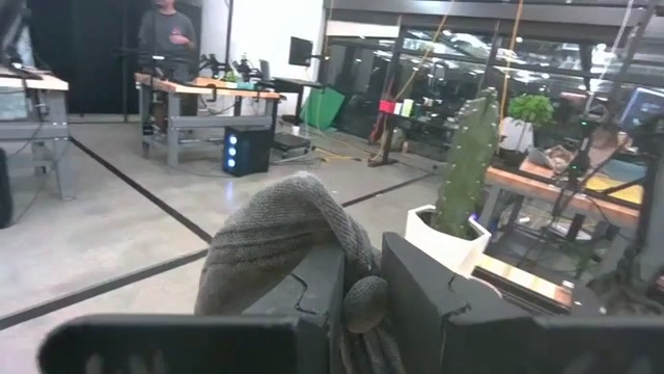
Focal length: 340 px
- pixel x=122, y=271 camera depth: 183cm
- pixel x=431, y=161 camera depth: 505cm
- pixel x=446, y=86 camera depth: 462cm
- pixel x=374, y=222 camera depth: 295cm
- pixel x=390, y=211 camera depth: 324cm
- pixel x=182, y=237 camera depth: 224cm
